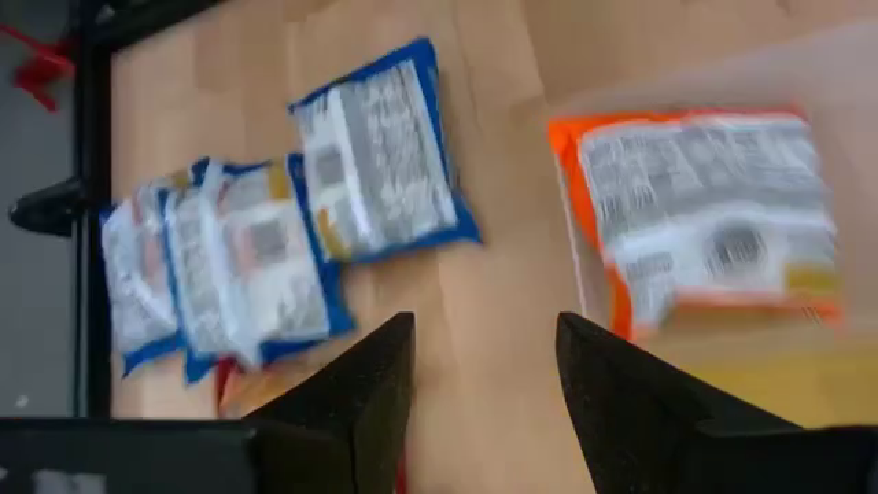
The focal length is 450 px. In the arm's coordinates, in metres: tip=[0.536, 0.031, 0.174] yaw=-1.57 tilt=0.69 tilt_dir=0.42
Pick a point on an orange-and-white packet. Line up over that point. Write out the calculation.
Orange-and-white packet: pixel (707, 218)
Where the gripper would land: (551, 356)
Gap right in the picture ≈ 0.076 m
Gap up in the picture ≈ 0.054 m
Picture right, in the arm's axes = (cos(yaw), sin(yaw)) = (cos(-1.57), sin(-1.57)) = (0.001, -1.000)
Picture up, in the arm's axes = (-sin(yaw), cos(yaw)) = (1.000, 0.001)
Move = gap right × picture right + gap up × picture up = 0.076 × (0.001, -1.000) + 0.054 × (1.000, 0.001) = (0.054, -0.076) m
New position = tip + move = (0.536, 0.031) + (0.054, -0.076) = (0.590, -0.045) m
Distance to move = √(0.054² + (-0.076)²) = 0.093 m
Lined up before the move (within 0.02 m)? 0.093 ≥ 0.02, so no
